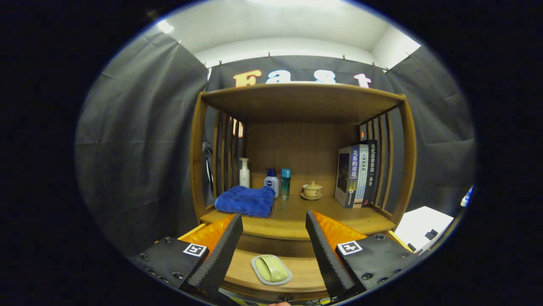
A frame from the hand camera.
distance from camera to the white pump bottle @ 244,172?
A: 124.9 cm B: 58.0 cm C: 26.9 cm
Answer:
B
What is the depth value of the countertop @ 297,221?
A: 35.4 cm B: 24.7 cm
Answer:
A
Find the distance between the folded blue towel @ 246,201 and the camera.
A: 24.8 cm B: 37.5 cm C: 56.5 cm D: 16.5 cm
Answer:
B
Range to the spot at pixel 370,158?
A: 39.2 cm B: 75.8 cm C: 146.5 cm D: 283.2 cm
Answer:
A
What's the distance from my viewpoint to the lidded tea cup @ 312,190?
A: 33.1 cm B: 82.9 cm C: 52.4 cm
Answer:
C
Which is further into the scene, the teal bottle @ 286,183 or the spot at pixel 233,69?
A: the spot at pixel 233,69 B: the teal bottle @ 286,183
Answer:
A
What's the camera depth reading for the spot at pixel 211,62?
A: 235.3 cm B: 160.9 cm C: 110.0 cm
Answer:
C
